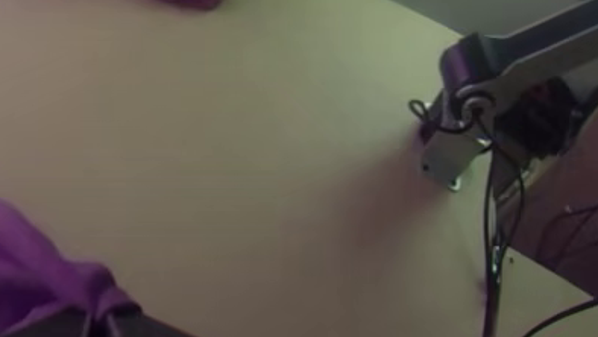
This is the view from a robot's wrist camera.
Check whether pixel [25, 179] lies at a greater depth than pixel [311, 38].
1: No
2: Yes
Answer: 1
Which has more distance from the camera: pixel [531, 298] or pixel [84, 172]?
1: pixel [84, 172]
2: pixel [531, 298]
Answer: 2
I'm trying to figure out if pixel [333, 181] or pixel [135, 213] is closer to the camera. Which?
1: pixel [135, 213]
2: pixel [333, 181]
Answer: 1
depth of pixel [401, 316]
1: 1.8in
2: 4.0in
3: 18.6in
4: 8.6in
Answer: 3
